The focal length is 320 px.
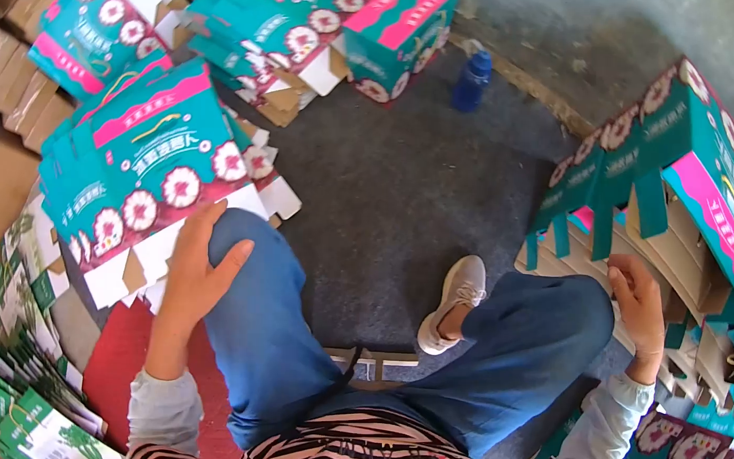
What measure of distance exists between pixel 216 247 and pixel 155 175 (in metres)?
0.44

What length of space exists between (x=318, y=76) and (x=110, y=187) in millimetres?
589

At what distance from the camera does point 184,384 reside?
284 millimetres

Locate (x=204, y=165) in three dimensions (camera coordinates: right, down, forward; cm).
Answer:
(-35.8, -14.1, 64.4)

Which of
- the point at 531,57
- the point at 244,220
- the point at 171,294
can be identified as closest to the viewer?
the point at 171,294

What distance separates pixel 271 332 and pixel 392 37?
0.61m

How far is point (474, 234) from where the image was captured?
793 millimetres

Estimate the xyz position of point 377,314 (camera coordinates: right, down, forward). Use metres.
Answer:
(0.027, 0.201, 0.750)

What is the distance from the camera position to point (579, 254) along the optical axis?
0.54m

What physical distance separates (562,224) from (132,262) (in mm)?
947

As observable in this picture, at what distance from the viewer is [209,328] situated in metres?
0.35

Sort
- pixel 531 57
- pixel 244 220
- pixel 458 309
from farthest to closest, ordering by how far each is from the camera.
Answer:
pixel 531 57 → pixel 458 309 → pixel 244 220

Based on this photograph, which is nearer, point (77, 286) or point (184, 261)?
point (184, 261)

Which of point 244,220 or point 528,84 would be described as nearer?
point 244,220

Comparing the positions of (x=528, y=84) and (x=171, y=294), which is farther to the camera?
(x=528, y=84)

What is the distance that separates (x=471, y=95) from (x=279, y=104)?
1.677ft

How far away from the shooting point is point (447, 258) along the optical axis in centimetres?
78.0

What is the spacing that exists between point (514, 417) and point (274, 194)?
0.66 metres

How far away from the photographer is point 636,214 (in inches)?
14.35

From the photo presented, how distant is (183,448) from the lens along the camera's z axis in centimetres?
25.8

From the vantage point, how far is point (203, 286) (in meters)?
0.29

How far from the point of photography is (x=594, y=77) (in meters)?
0.68

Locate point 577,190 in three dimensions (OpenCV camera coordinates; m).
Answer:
(0.460, -0.081, 0.593)
